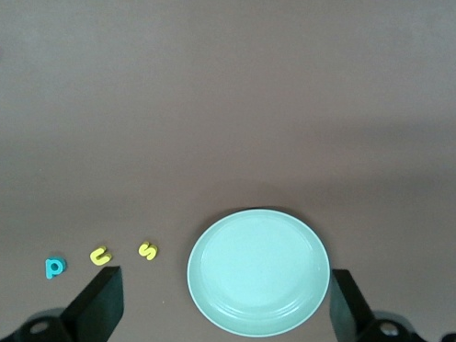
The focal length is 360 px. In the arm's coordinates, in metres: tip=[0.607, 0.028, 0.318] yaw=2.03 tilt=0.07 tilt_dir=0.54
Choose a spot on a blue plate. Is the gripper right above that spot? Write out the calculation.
Blue plate: pixel (257, 266)
Spot straight below the gripper: (241, 148)
Gap right in the image ~ 0.021 m
Gap up in the image ~ -0.172 m
Image right, in the arm's axes = (cos(yaw), sin(yaw)) = (cos(2.03), sin(2.03)) = (-0.443, 0.896)
Image up, in the arm's axes = (-sin(yaw), cos(yaw)) = (-0.896, -0.443)
Move = gap right * image right + gap up * image up = 0.021 * (-0.443, 0.896) + (-0.172) * (-0.896, -0.443) = (0.145, 0.095) m
Target = tip + move = (0.607, 0.028) + (0.145, 0.095) = (0.752, 0.123) m
Distance to move = sqrt(0.145**2 + 0.095**2) = 0.173 m
Lined up (within 0.02 m)? 0.173 >= 0.02, so no
